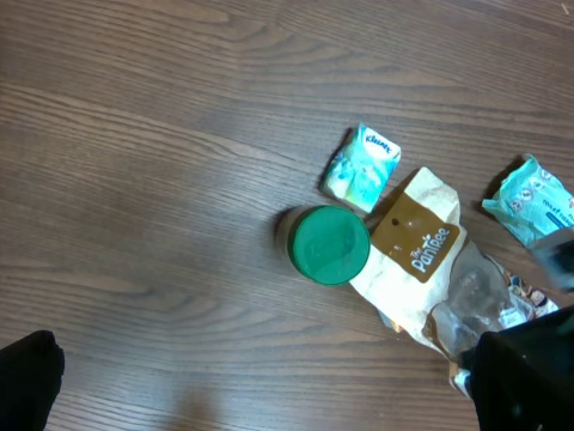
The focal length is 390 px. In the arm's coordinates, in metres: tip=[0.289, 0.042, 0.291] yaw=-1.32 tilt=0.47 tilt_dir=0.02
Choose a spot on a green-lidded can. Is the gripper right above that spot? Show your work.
Green-lidded can: pixel (324, 238)
Going straight down, the gripper lands at: (214, 248)
Gap right in the image: about 0.086 m
Gap up in the image: about 0.016 m
Image right, in the arm's axes = (cos(yaw), sin(yaw)) = (cos(-1.32), sin(-1.32)) = (0.248, -0.969)
Image up, in the arm's axes = (-sin(yaw), cos(yaw)) = (0.969, 0.248)
Move = gap right * image right + gap up * image up = 0.086 * (0.248, -0.969) + 0.016 * (0.969, 0.248) = (0.037, -0.079) m
New position = tip + move = (0.289, 0.042) + (0.037, -0.079) = (0.326, -0.037) m
Length of the move = sqrt(0.037^2 + (-0.079)^2) = 0.087 m
Lined up (within 0.02 m)? 0.087 >= 0.02, so no
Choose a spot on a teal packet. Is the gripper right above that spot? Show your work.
Teal packet: pixel (533, 205)
Going straight down, the gripper lands at: (214, 248)
Gap right in the image: about 0.322 m
Gap up in the image: about 0.049 m
Image right, in the arm's axes = (cos(yaw), sin(yaw)) = (cos(-1.32), sin(-1.32)) = (0.248, -0.969)
Image up, in the arm's axes = (-sin(yaw), cos(yaw)) = (0.969, 0.248)
Move = gap right * image right + gap up * image up = 0.322 * (0.248, -0.969) + 0.049 * (0.969, 0.248) = (0.127, -0.300) m
New position = tip + move = (0.289, 0.042) + (0.127, -0.300) = (0.416, -0.258) m
Length of the move = sqrt(0.127^2 + (-0.300)^2) = 0.326 m
Lined up (within 0.02 m)? 0.326 >= 0.02, so no
